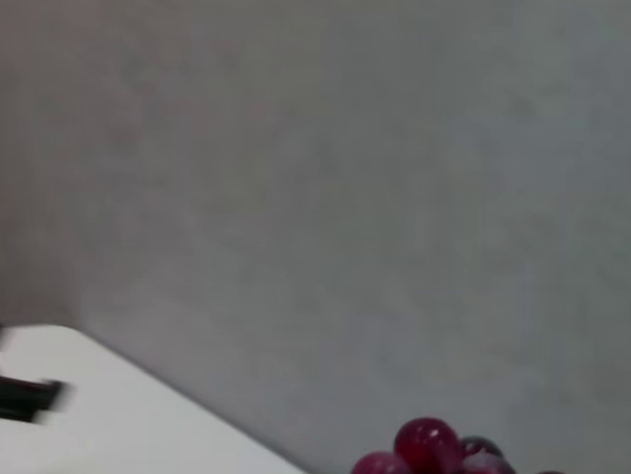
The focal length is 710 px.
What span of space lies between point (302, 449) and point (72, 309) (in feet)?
1.243

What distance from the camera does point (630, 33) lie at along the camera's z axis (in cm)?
51.2

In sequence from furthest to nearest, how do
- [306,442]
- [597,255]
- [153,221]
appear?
[153,221], [306,442], [597,255]

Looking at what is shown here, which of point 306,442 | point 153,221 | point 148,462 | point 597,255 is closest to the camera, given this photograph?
point 597,255

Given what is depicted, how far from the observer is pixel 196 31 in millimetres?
756

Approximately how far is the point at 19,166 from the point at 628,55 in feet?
2.523

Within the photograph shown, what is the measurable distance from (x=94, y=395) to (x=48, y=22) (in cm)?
48.4

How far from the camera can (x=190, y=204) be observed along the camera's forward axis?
30.80 inches

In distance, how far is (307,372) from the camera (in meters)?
0.700

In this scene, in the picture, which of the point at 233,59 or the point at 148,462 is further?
the point at 233,59

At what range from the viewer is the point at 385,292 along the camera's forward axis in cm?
64.6

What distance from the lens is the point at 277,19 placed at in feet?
2.267

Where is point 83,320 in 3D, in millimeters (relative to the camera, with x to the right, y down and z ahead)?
(-289, 105, 898)

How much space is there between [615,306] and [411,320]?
0.566 feet

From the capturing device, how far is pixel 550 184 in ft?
1.816

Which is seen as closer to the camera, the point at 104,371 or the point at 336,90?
the point at 336,90

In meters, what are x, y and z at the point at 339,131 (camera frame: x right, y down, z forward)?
(0.022, -0.098, 0.661)

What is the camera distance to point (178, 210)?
794 mm

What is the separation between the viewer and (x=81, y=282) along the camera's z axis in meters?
0.897

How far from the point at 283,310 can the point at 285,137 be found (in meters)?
0.172

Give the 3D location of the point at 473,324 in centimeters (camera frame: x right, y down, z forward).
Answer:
(13.3, 7.4, 59.8)

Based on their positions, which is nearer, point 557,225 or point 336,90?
point 557,225

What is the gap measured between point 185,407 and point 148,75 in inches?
14.49
